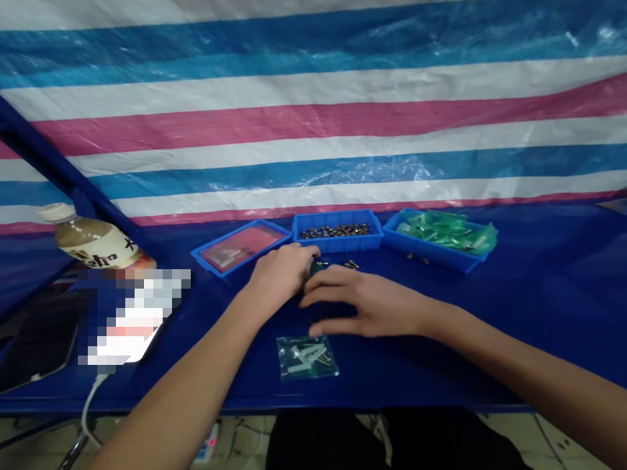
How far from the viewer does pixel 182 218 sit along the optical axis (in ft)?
1.682

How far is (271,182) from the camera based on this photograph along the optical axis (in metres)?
0.501

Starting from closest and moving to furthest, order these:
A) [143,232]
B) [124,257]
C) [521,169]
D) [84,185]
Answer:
[124,257]
[84,185]
[521,169]
[143,232]

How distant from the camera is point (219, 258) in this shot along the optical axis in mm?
348

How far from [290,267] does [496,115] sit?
0.487m

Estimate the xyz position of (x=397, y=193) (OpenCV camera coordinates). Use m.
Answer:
(0.185, -0.122, 0.503)

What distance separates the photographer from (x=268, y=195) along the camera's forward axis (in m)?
0.498

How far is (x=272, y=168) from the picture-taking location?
48.0 cm

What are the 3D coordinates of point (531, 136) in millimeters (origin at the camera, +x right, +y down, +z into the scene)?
(403, -242, 424)

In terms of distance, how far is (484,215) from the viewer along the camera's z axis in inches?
21.10

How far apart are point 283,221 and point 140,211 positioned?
1.067ft

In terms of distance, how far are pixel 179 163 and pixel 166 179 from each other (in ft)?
0.193

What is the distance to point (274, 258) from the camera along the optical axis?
0.971 feet

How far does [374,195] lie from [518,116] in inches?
11.58

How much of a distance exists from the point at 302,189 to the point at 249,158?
13.8cm

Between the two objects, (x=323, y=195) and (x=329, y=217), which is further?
(x=323, y=195)

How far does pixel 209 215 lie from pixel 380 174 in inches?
15.91

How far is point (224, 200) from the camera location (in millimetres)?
501

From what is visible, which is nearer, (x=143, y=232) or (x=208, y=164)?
(x=208, y=164)

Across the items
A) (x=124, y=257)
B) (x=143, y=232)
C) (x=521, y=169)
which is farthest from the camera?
(x=143, y=232)

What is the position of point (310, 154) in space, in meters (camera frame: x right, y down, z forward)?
(-0.007, -0.220, 0.459)

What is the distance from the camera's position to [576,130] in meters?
0.405

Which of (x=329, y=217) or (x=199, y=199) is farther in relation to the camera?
(x=199, y=199)
